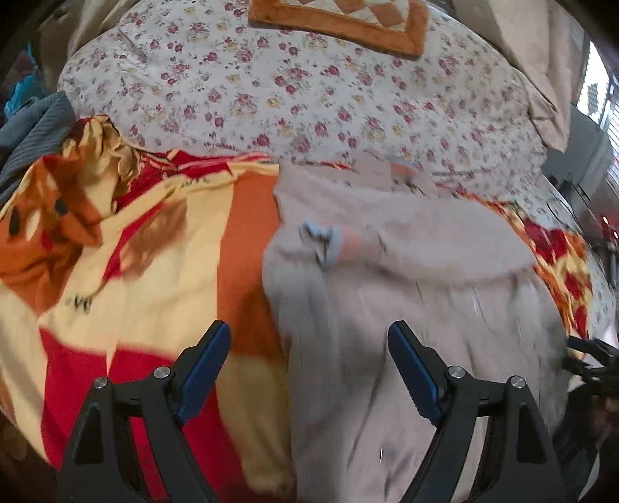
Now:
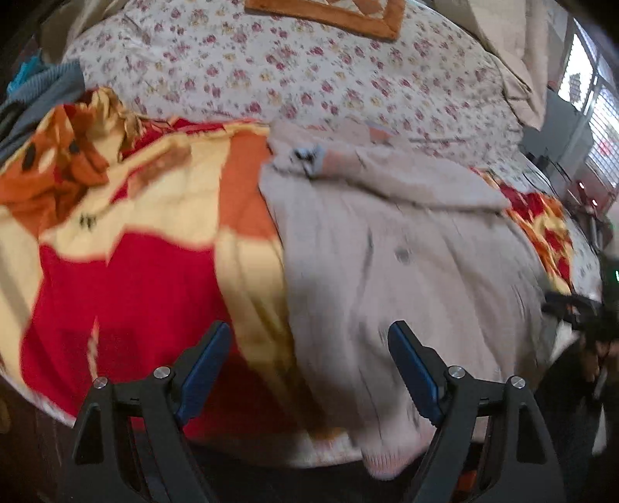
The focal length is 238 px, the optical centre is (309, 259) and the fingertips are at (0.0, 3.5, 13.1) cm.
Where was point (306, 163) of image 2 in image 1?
[318, 248]
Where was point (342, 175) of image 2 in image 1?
[359, 260]
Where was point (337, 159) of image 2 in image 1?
[355, 245]
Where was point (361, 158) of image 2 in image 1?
[382, 238]
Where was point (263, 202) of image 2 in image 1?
[266, 306]
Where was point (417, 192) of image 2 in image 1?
[442, 272]
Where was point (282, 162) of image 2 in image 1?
[290, 240]
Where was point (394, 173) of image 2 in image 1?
[418, 250]
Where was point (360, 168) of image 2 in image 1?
[381, 253]
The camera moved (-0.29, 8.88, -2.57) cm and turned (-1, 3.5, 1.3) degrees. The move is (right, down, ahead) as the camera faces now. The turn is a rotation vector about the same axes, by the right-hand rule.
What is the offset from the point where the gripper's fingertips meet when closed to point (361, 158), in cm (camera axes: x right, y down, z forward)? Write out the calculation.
In image 1: (382, 238)
Lens distortion: too large to triangulate
Depth by eye ≈ 23.8 cm
Right of the camera ≈ 5.6 cm
Down from the camera ≈ -11.0 cm
From the fingertips = (right, down, depth) − fingertips = (5.6, -11.0, 23.8) − (0.0, 3.5, 13.1) = (5.6, -14.5, 10.7) cm
Would the fingertips close on that exact spot? no
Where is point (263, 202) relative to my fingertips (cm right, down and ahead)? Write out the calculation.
In image 1: (266, 306)
Lens distortion: small
Corrected for the turn = (266, 306) rotated by (1, -3.5, -1.3) degrees = (252, 303)
Shift in y = 303 − 202 = 101 px
Pixels from centre = 303 − 259 = 44 px
Depth = (focal length × move down − pixels from centre × move ahead) / shift = (238 × 8.88 − 44 × (-2.57)) / 101 = (2113.44 − (-113.08)) / 101 = 2226.52 / 101 = 22.0 cm
Right of the camera ≈ -4.4 cm
Down from the camera ≈ -5.5 cm
From the fingertips = (right, down, depth) − fingertips = (-4.4, -5.5, 22.0) − (0.0, 3.5, 13.1) = (-4.4, -9.0, 8.9) cm
Would the fingertips close on that exact spot? no
